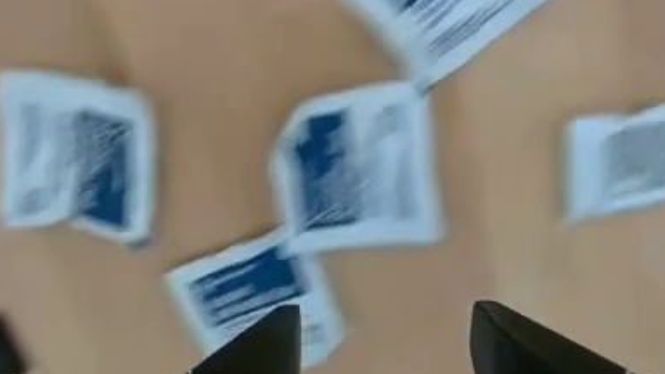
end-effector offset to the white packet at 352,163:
0.4 cm left, then 1.5 cm up, then 6.9 cm forward
